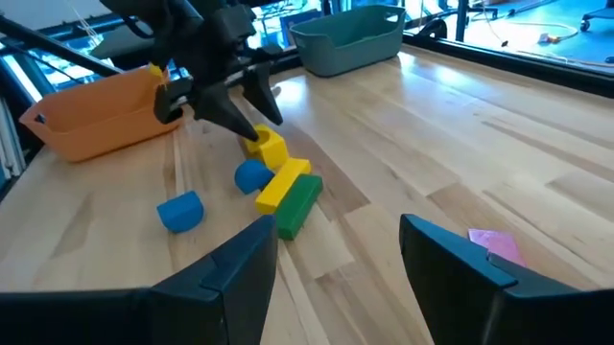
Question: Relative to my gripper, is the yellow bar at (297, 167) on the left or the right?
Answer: left

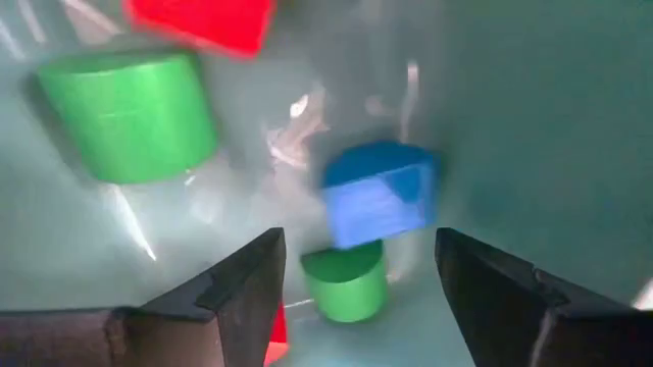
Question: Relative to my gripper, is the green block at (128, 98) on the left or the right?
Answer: left

